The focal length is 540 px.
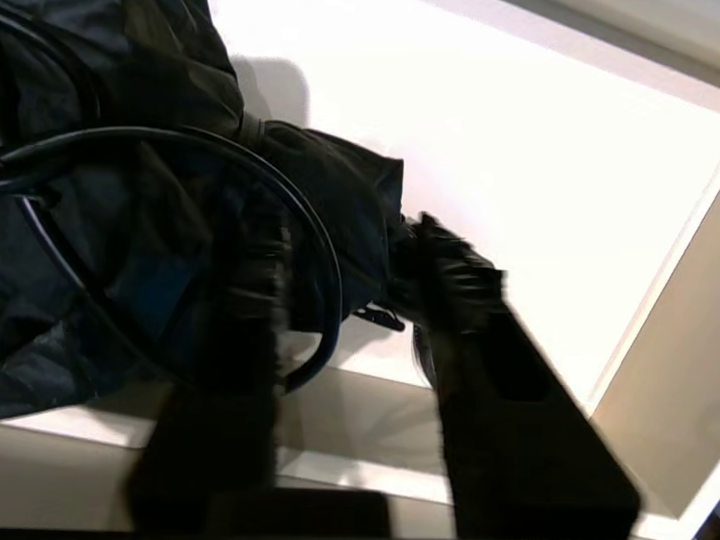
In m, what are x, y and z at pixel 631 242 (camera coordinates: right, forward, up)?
(0.117, 0.247, 0.012)

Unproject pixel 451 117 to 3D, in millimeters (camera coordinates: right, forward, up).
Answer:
(34, 206, 57)

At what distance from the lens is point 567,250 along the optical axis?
0.242 metres

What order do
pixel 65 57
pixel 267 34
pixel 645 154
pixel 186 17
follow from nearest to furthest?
pixel 65 57
pixel 186 17
pixel 267 34
pixel 645 154

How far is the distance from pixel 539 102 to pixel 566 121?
0.014 m

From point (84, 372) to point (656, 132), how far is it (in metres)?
0.225

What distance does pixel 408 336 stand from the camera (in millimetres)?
249

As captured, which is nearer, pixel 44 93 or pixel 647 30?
pixel 44 93

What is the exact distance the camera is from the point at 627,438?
26.8 cm

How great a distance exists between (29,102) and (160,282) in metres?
0.047

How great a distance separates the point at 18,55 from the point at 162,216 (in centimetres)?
4.4

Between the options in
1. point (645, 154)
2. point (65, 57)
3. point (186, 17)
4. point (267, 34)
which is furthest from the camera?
point (645, 154)

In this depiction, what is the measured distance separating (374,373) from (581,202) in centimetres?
11.6

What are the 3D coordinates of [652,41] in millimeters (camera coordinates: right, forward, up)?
(107, 208, 85)

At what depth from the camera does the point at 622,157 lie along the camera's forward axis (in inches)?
8.97

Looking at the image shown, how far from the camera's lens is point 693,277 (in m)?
0.249

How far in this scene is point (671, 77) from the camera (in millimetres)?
218

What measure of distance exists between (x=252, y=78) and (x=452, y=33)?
0.073 meters

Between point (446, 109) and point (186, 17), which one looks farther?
point (446, 109)

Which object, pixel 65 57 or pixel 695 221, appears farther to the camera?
pixel 695 221

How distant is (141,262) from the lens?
0.117 metres

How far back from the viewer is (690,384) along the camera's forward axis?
24.3 cm

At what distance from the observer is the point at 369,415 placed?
22.9 centimetres
